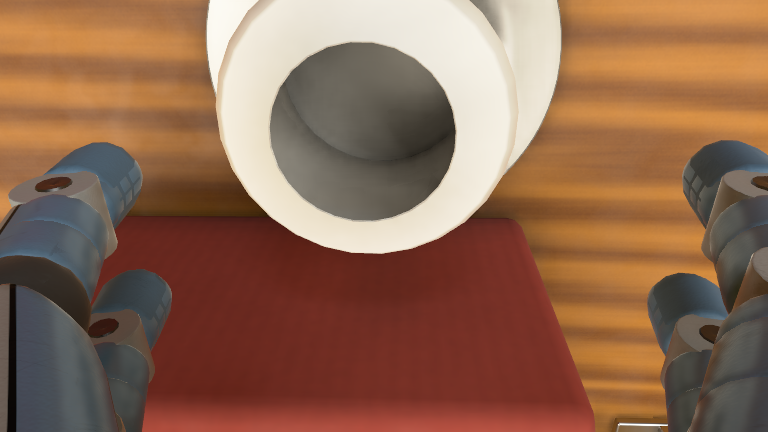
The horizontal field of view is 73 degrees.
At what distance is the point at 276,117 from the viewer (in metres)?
0.319

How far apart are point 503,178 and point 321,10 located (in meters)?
0.225

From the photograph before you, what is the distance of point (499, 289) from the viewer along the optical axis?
1.022ft

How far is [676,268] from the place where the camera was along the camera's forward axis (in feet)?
1.366

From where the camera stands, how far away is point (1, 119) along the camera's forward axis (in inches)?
15.16

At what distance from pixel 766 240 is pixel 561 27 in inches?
10.72

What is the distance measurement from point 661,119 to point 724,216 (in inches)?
11.95

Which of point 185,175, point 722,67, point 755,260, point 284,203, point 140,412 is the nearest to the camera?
point 755,260

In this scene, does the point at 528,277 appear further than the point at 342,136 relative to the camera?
No

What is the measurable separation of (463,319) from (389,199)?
0.275ft

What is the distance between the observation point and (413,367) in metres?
0.255

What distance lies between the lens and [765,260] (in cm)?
7.4

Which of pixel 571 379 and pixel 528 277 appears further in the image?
pixel 528 277

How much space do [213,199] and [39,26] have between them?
0.535 feet

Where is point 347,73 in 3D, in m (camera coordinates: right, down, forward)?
(-0.025, -0.096, 0.349)

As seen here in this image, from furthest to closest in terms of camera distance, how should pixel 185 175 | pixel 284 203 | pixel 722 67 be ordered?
pixel 185 175 > pixel 722 67 > pixel 284 203

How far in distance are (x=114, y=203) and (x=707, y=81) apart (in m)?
0.373

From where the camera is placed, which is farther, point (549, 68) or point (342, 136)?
point (342, 136)

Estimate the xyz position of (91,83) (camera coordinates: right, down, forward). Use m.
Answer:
(-0.209, -0.095, 0.369)

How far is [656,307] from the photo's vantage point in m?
0.134

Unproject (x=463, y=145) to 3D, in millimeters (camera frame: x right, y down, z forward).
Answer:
(34, -30, 218)

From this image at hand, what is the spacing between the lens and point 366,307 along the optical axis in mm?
298

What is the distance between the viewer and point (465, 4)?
205mm
